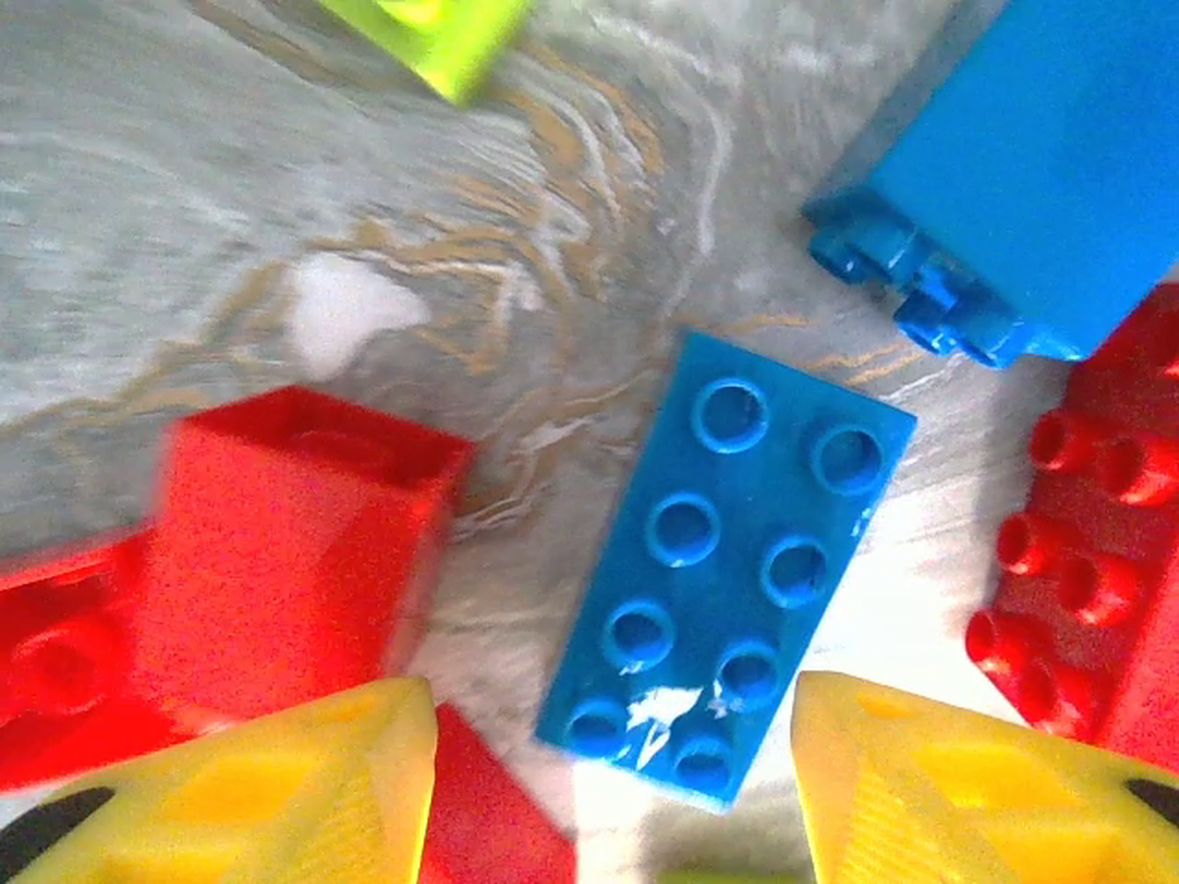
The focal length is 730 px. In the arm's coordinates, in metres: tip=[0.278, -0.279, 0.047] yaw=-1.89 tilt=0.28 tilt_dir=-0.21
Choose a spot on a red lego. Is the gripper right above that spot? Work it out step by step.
Red lego: pixel (1074, 636)
Going straight down, the gripper lands at: (610, 682)
Error right in the picture ≈ 0.063 m
Error up in the picture ≈ 0.008 m
Picture right, in the arm's axes = (cos(yaw), sin(yaw)) = (cos(-1.89), sin(-1.89)) = (-0.314, -0.949)
Picture up, in the arm's axes = (-sin(yaw), cos(yaw)) = (0.949, -0.314)
Move = error right × picture right + error up × picture up = 0.063 × (-0.314, -0.949) + 0.008 × (0.949, -0.314) = (-0.012, -0.062) m
Target = tip + move = (0.278, -0.279) + (-0.012, -0.062) = (0.266, -0.341) m
Length of the move = √((-0.012)² + (-0.062)²) = 0.063 m
Lined up (within 0.02 m)? 0.063 ≥ 0.02, so no
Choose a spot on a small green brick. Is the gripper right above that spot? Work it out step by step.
Small green brick: pixel (448, 41)
Going straight down, the gripper lands at: (610, 682)
Error right in the picture ≈ -0.018 m
Error up in the picture ≈ 0.084 m
Picture right, in the arm's axes = (cos(yaw), sin(yaw)) = (cos(-1.89), sin(-1.89)) = (-0.314, -0.949)
Picture up, in the arm's axes = (-sin(yaw), cos(yaw)) = (0.949, -0.314)
Move = error right × picture right + error up × picture up = -0.018 × (-0.314, -0.949) + 0.084 × (0.949, -0.314) = (0.085, -0.009) m
Target = tip + move = (0.278, -0.279) + (0.085, -0.009) = (0.363, -0.288) m
Length of the move = √(0.085² + (-0.009)²) = 0.085 m
Lined up (within 0.02 m)? 0.085 ≥ 0.02, so no
